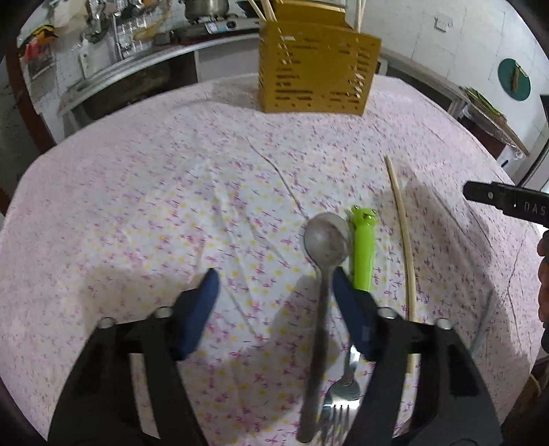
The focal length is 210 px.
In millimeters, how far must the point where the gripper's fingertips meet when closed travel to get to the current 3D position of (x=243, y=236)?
40

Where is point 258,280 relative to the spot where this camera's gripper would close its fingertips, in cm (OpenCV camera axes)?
(-1.0, 0.6, 0.7)

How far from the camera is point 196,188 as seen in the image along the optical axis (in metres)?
0.18

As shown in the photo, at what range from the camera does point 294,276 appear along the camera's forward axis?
14.1 cm

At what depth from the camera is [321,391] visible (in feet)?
0.32

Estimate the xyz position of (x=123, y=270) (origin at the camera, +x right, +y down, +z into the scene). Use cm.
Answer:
(-11.8, 4.0, 13.1)

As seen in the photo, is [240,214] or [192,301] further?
[240,214]

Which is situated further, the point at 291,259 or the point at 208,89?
the point at 208,89

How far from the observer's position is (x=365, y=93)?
24.8 cm

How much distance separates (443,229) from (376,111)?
225 mm

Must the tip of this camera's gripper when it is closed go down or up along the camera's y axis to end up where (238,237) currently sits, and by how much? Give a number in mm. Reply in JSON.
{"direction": "up", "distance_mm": 21}

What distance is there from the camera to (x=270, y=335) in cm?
11.8

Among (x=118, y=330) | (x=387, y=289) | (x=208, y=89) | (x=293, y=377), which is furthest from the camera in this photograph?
(x=208, y=89)

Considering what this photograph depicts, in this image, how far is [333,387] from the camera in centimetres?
9.7

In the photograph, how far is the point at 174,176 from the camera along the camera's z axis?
185 mm

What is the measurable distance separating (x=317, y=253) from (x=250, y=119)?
0.619 feet

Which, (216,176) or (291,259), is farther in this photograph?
(216,176)

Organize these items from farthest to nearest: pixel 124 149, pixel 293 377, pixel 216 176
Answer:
pixel 124 149
pixel 216 176
pixel 293 377

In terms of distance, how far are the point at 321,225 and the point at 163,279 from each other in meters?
0.12

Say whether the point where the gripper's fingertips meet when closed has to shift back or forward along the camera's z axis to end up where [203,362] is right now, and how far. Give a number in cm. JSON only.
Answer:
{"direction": "back", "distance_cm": 2.6}

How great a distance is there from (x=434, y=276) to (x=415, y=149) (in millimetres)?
186

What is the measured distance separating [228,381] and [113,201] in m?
0.19

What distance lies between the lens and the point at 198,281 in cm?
13.4

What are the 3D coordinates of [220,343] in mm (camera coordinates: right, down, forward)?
(-33, 77, 112)

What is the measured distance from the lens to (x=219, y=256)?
14.5 cm

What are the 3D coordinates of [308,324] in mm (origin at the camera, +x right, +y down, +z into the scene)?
(22, 67, 123)

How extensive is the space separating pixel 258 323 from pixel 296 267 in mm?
46
